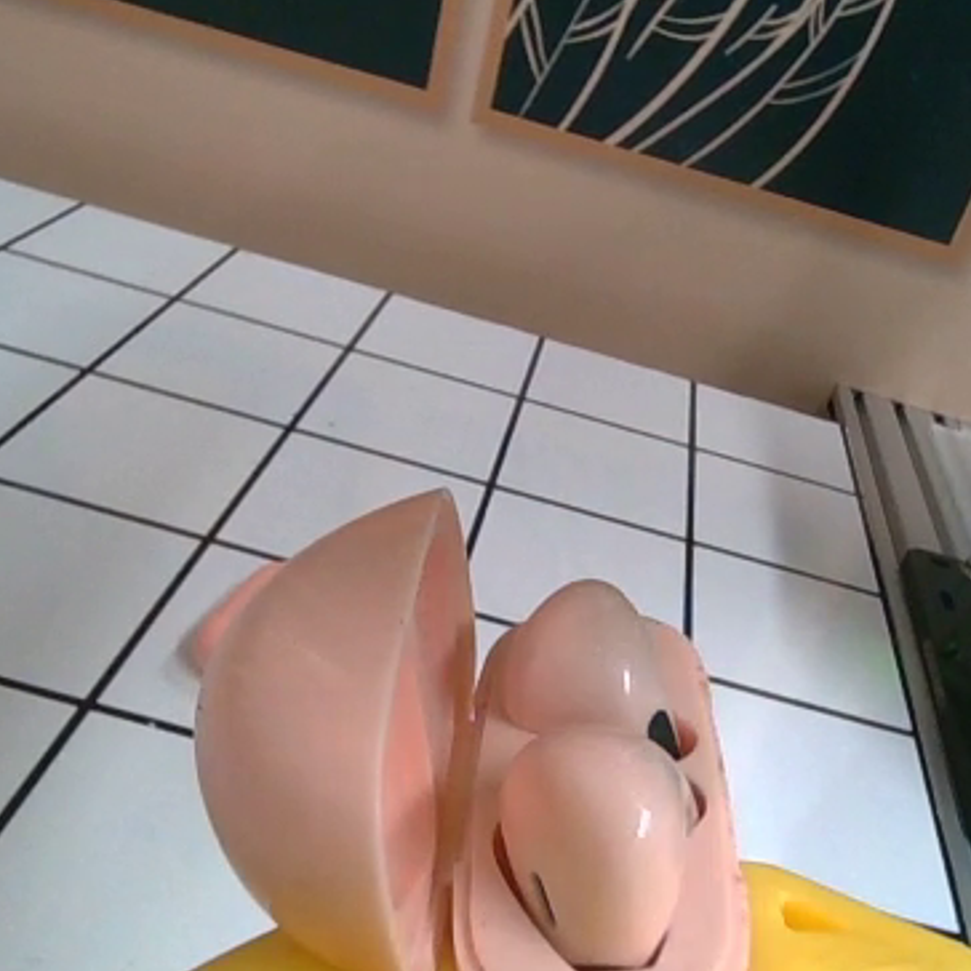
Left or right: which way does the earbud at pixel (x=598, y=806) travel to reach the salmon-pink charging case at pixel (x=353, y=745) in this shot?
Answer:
left
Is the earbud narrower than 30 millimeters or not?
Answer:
Yes.
